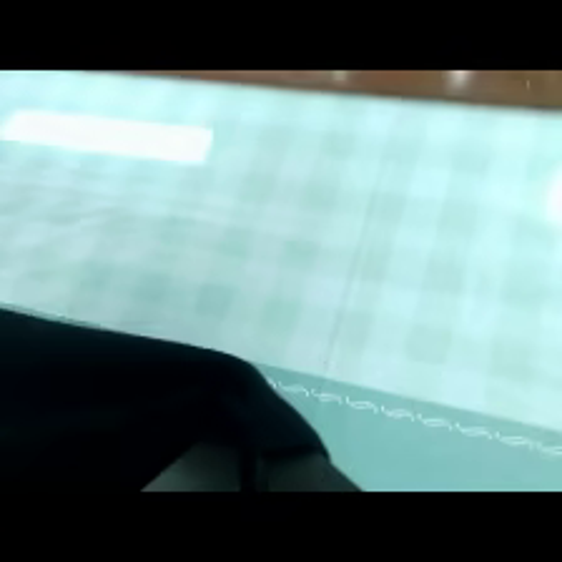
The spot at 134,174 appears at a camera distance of 75.8 centimeters.
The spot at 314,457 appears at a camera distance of 14.9 centimeters.
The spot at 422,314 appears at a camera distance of 60.1 centimeters.
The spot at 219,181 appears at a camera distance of 72.4 centimeters.
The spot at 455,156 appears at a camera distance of 66.6 centimeters.
